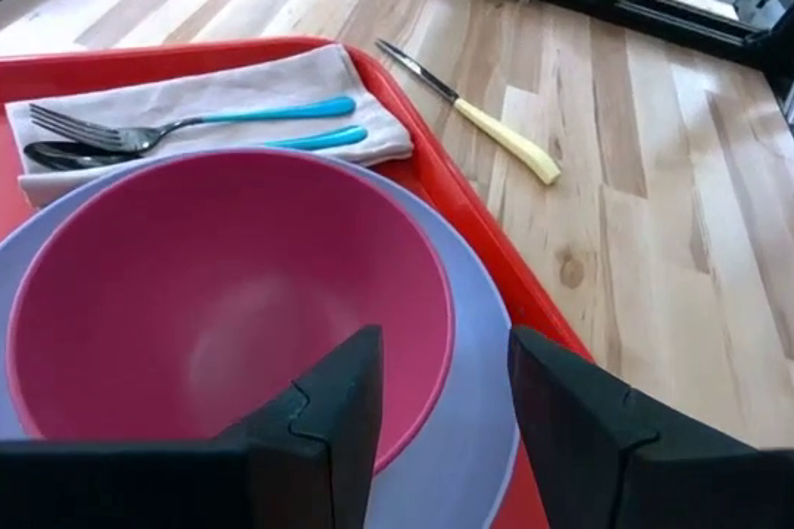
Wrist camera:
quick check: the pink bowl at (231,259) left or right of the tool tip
left
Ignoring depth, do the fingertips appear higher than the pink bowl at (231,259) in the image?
no
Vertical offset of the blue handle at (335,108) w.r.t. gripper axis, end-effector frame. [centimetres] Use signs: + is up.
4.7
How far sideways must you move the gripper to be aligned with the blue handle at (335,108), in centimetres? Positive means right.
-6.6
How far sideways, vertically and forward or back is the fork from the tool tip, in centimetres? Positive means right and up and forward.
[-18.9, 2.9, 22.3]
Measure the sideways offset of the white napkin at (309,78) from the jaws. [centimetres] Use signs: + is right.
-9.0
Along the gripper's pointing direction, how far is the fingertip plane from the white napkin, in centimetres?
30.9
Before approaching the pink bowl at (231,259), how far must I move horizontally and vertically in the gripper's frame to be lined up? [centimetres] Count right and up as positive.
[-9.8, -2.0]
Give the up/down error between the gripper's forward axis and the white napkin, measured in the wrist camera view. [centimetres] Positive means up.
6.9
